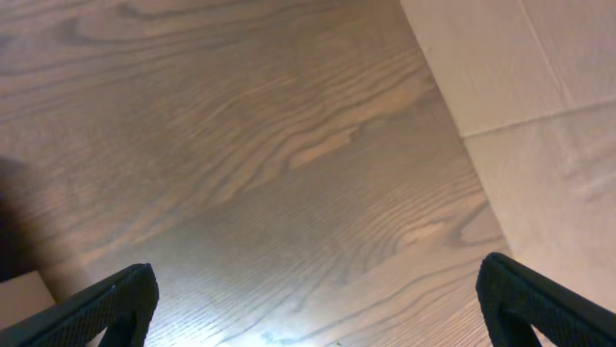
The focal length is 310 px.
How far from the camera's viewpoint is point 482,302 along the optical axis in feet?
0.261

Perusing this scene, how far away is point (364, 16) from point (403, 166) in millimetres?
237

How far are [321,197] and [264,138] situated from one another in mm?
115

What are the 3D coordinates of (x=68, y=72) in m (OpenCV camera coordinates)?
(-0.292, -0.123, 0.382)

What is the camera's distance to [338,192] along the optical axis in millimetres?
449

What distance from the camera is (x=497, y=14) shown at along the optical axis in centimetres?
37.3

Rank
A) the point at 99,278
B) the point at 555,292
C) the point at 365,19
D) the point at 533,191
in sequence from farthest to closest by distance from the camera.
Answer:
1. the point at 365,19
2. the point at 533,191
3. the point at 99,278
4. the point at 555,292

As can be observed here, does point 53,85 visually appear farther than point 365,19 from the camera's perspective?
No

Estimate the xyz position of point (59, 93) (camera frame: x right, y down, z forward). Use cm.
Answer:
(-30.1, -9.7, 37.8)

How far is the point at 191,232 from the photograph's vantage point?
0.401m

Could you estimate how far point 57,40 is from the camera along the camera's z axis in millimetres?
382

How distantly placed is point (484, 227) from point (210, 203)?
1.401 feet

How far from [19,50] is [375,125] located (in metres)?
0.466

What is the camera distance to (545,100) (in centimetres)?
36.7

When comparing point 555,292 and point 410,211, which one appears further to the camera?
point 410,211

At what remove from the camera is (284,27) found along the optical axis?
0.448 m

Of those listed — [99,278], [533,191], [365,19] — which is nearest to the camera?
[99,278]

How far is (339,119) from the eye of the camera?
0.457 m

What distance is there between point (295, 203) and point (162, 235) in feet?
0.576

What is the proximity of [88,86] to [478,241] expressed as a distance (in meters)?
0.601

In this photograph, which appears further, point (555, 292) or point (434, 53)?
point (434, 53)

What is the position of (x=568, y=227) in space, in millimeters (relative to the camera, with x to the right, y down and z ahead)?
(347, 73, 407)

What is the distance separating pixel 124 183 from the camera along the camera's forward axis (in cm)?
38.8
